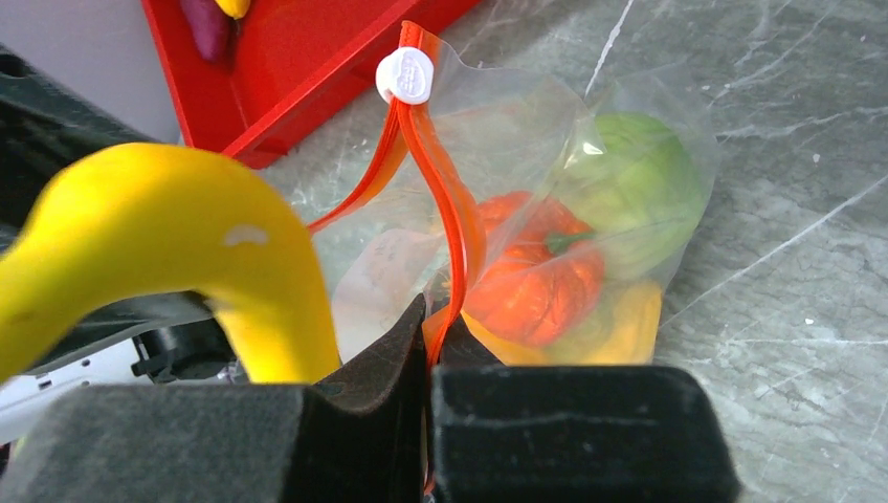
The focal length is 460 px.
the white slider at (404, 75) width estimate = 1.6 cm
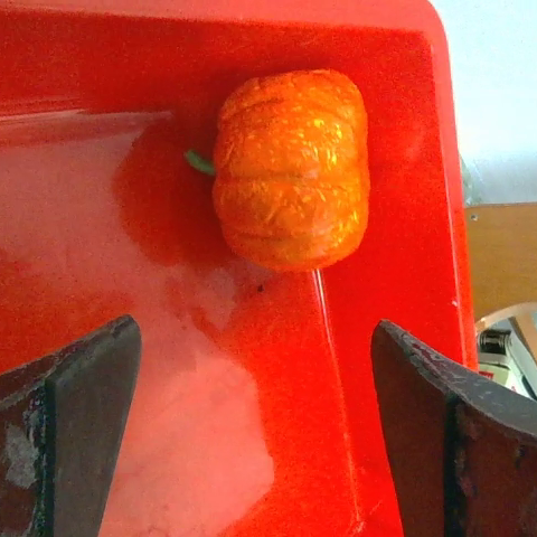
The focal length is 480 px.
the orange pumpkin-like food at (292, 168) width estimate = 5.4 cm
